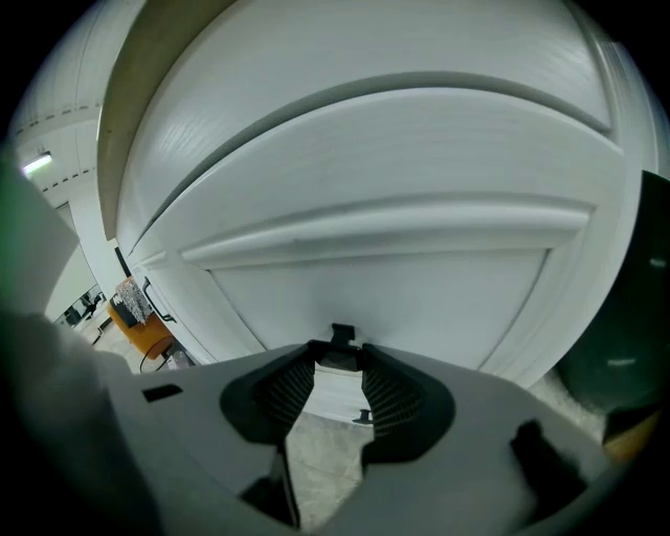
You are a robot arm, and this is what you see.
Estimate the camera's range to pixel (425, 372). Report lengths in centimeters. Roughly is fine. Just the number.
5

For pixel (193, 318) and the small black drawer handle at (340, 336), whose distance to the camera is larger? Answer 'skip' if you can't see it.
pixel (193, 318)

